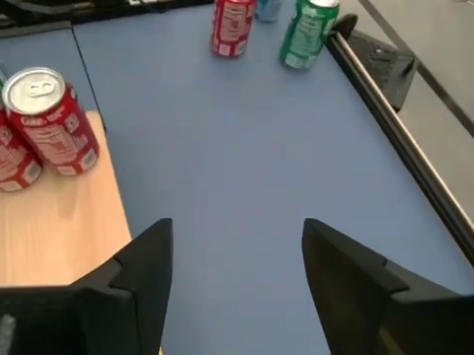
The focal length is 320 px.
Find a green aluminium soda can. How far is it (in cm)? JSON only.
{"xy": [316, 14], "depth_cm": 46.9}
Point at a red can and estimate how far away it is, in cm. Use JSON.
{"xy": [232, 19], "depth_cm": 48.7}
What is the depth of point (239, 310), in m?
0.377
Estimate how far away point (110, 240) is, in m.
0.358
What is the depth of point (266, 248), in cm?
41.5
